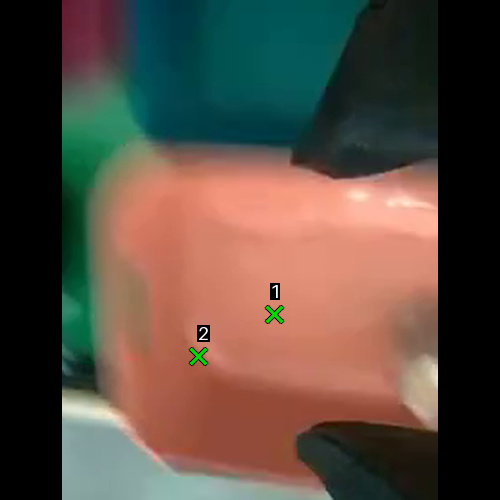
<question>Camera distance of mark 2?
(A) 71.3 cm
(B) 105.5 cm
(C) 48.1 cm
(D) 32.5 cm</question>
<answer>(D) 32.5 cm</answer>
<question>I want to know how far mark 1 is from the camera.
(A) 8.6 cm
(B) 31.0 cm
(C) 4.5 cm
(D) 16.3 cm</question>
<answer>(B) 31.0 cm</answer>
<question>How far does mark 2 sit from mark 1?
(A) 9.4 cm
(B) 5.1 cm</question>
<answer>(B) 5.1 cm</answer>
